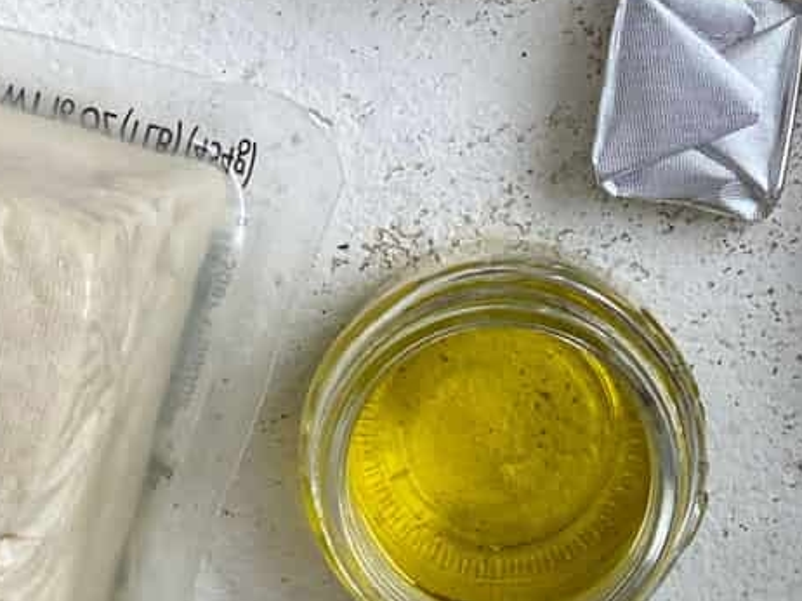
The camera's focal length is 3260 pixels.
Find the distance between the small glass jar of olive oil seen at [504, 457] and the camera. Spell it out. Answer: four hundred thirty-nine millimetres
